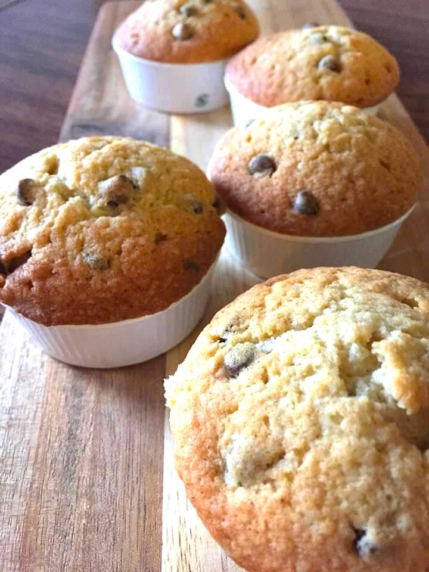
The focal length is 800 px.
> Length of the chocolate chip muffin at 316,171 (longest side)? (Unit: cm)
7.0
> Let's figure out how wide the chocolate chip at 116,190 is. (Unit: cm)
1.1
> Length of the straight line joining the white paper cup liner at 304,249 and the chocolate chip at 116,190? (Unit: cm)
6.7
